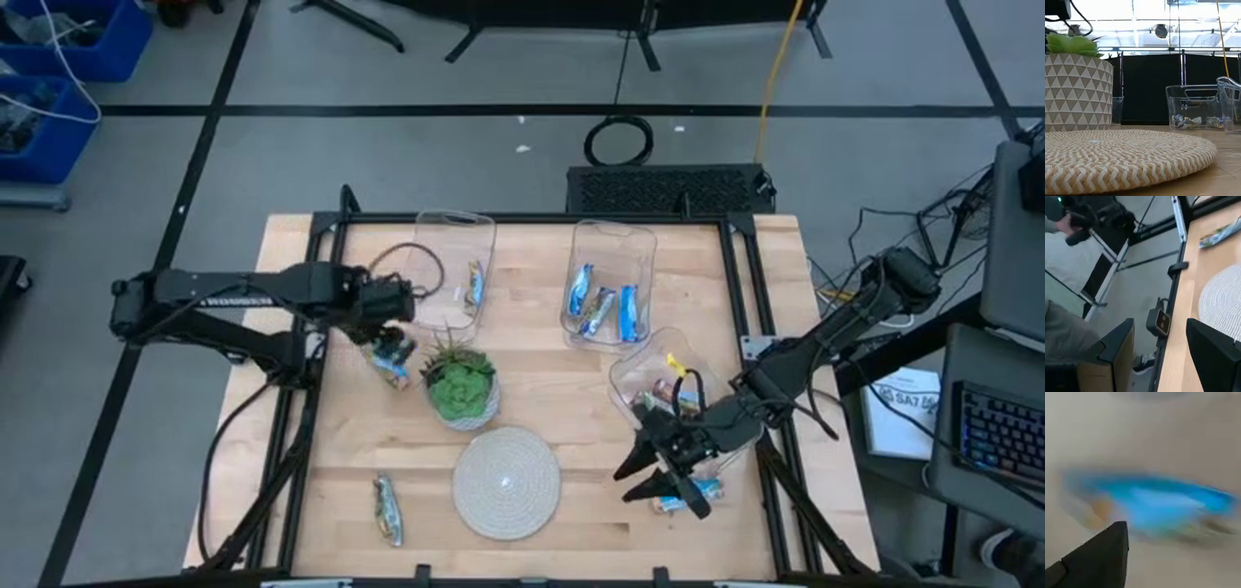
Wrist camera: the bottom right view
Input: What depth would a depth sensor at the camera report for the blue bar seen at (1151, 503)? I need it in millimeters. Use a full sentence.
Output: The camera depth at the blue bar seen at (1151, 503) is 227 millimeters.
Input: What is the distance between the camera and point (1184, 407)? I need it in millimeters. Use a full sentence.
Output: From the lens, point (1184, 407) is about 209 millimeters away.
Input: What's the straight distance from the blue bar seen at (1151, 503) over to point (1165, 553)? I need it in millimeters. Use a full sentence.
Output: The estimated distance from point (1165, 553) to the blue bar seen at (1151, 503) is 42 millimeters.
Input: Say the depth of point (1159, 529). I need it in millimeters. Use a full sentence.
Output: The camera depth at point (1159, 529) is 235 millimeters.
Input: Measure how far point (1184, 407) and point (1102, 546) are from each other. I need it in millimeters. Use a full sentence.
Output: The distance of point (1184, 407) from point (1102, 546) is about 149 millimeters.
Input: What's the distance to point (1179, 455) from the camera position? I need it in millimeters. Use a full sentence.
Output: The estimated depth of point (1179, 455) from the camera is 219 millimeters.
